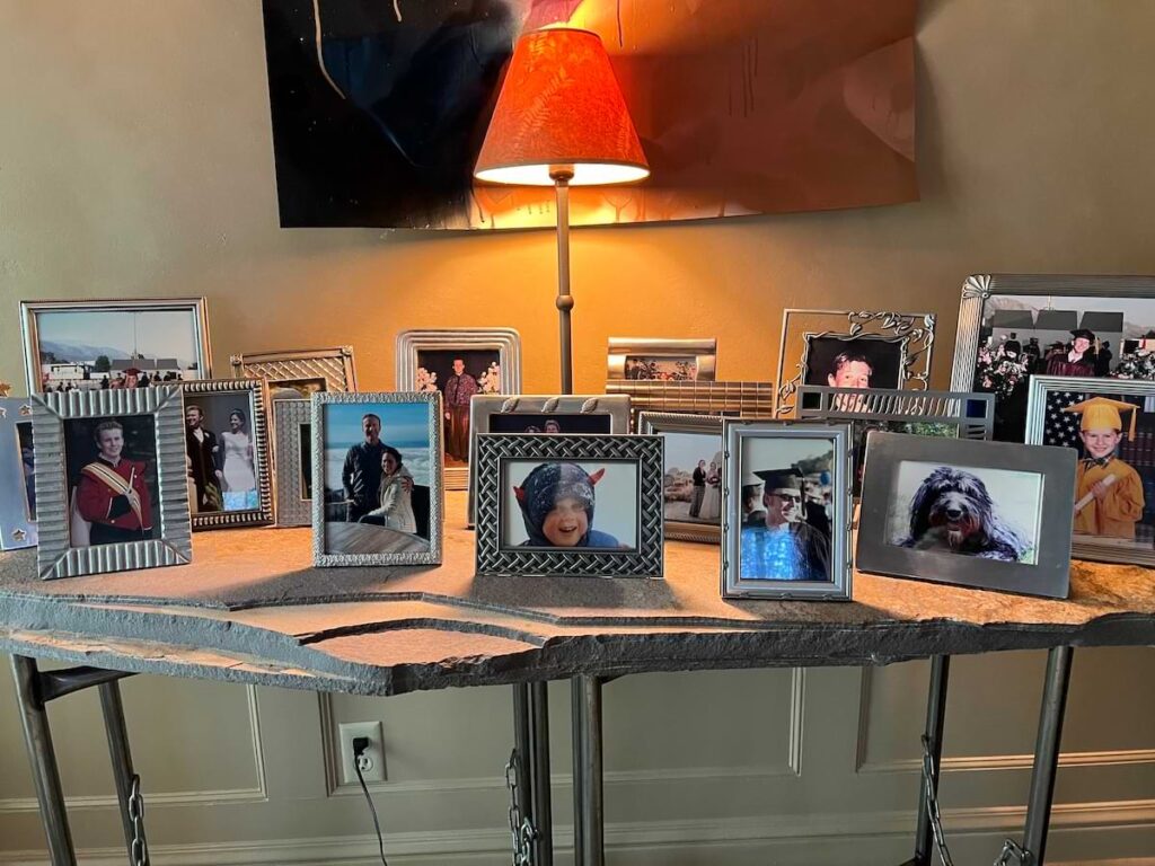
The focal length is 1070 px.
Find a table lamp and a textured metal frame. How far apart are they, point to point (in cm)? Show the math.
Table lamp: at (561, 134), depth ≈ 139.4 cm
Textured metal frame: at (967, 565), depth ≈ 127.4 cm
Offset across the image ≈ 72.8 cm
Depth offset = 139.4 − 127.4 = 12.0 cm
Straight-line distance = √(offset across the image² + depth offset²) = √(72.8² + 12.0²) = 73.8 cm
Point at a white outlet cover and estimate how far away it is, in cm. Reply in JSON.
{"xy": [369, 753], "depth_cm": 189.9}
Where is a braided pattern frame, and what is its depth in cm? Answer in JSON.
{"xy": [558, 558], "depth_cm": 130.0}
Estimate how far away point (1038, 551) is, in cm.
124.8
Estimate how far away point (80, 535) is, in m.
1.32
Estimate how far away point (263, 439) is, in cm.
148.4
